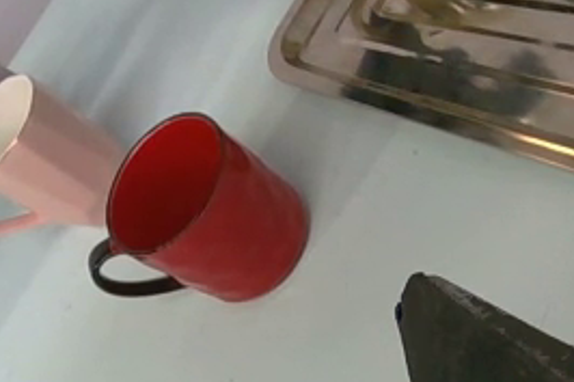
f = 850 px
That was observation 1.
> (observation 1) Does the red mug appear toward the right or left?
left
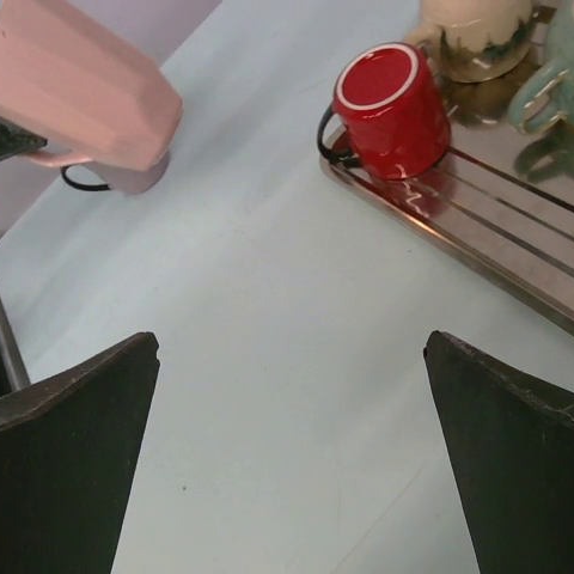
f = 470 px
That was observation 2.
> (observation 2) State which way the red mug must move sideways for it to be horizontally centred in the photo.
left
